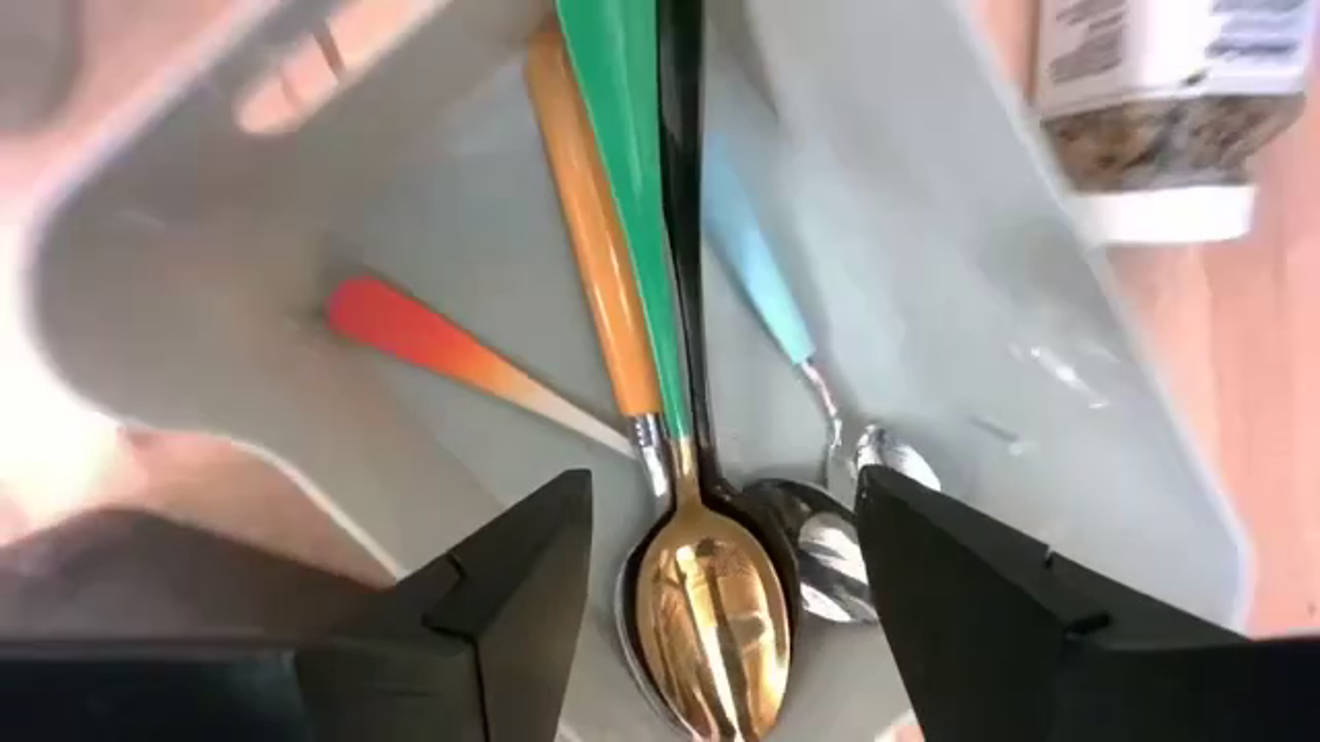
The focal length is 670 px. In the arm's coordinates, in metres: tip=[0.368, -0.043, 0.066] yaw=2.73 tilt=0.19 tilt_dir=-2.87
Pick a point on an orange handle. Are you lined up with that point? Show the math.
Orange handle: at (588, 246)
Spot straight below the gripper: (667, 392)
Gap right in the image: about -0.020 m
Gap up in the image: about 0.038 m
Image right, in the arm's axes = (cos(yaw), sin(yaw)) = (cos(2.73), sin(2.73)) = (-0.916, 0.400)
Image up, in the arm's axes = (-sin(yaw), cos(yaw)) = (-0.400, -0.916)
Move = gap right * image right + gap up * image up = -0.020 * (-0.916, 0.400) + 0.038 * (-0.400, -0.916) = (0.003, -0.043) m
New position = tip + move = (0.368, -0.043) + (0.003, -0.043) = (0.371, -0.086) m
Distance to move = sqrt(0.003^2 + (-0.043)^2) = 0.043 m
Lined up (within 0.02 m)? 0.043 >= 0.02, so no
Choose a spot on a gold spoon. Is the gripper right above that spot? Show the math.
Gold spoon: at (704, 617)
Spot straight below the gripper: (667, 392)
Gap right in the image: about 0.006 m
Gap up in the image: about -0.056 m
Image right, in the arm's axes = (cos(yaw), sin(yaw)) = (cos(2.73), sin(2.73)) = (-0.916, 0.400)
Image up, in the arm's axes = (-sin(yaw), cos(yaw)) = (-0.400, -0.916)
Move = gap right * image right + gap up * image up = 0.006 * (-0.916, 0.400) + (-0.056) * (-0.400, -0.916) = (0.017, 0.054) m
New position = tip + move = (0.368, -0.043) + (0.017, 0.054) = (0.385, 0.011) m
Distance to move = sqrt(0.017^2 + 0.054^2) = 0.057 m
Lined up (within 0.02 m)? 0.057 >= 0.02, so no
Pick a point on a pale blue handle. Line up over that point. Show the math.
Pale blue handle: at (747, 279)
Spot straight below the gripper: (667, 392)
Gap right in the image: about 0.023 m
Gap up in the image: about 0.028 m
Image right, in the arm's axes = (cos(yaw), sin(yaw)) = (cos(2.73), sin(2.73)) = (-0.916, 0.400)
Image up, in the arm's axes = (-sin(yaw), cos(yaw)) = (-0.400, -0.916)
Move = gap right * image right + gap up * image up = 0.023 * (-0.916, 0.400) + 0.028 * (-0.400, -0.916) = (-0.032, -0.016) m
New position = tip + move = (0.368, -0.043) + (-0.032, -0.016) = (0.336, -0.059) m
Distance to move = sqrt((-0.032)^2 + (-0.016)^2) = 0.036 m
Lined up to begin with (within 0.02 m)? 0.036 >= 0.02, so no
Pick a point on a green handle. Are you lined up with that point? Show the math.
Green handle: at (617, 124)
Spot straight below the gripper: (667, 392)
Gap right in the image: about -0.012 m
Gap up in the image: about 0.066 m
Image right, in the arm's axes = (cos(yaw), sin(yaw)) = (cos(2.73), sin(2.73)) = (-0.916, 0.400)
Image up, in the arm's axes = (-sin(yaw), cos(yaw)) = (-0.400, -0.916)
Move = gap right * image right + gap up * image up = -0.012 * (-0.916, 0.400) + 0.066 * (-0.400, -0.916) = (-0.015, -0.065) m
New position = tip + move = (0.368, -0.043) + (-0.015, -0.065) = (0.353, -0.108) m
Distance to move = sqrt((-0.015)^2 + (-0.065)^2) = 0.067 m
Lined up (within 0.02 m)? 0.067 >= 0.02, so no
